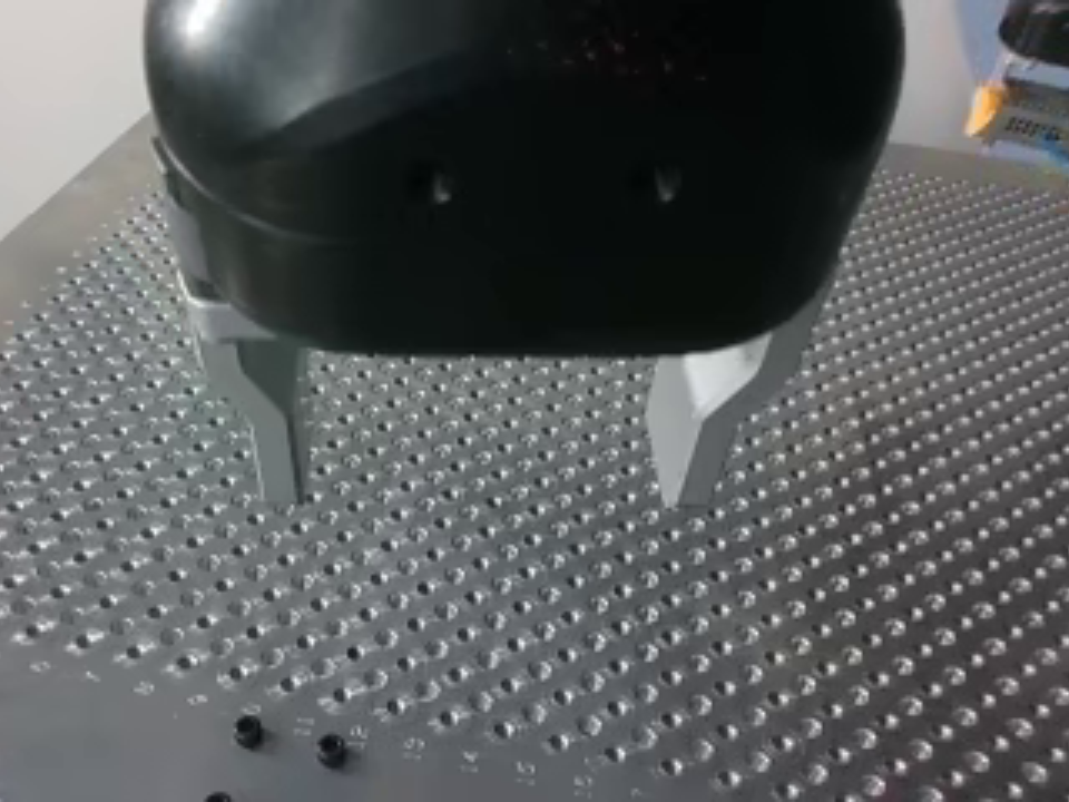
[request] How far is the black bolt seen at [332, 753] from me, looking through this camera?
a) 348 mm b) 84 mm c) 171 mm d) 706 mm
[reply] a
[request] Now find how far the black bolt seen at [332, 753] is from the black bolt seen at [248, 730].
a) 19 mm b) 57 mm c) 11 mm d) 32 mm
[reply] d
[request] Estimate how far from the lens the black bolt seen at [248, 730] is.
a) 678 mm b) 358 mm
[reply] b
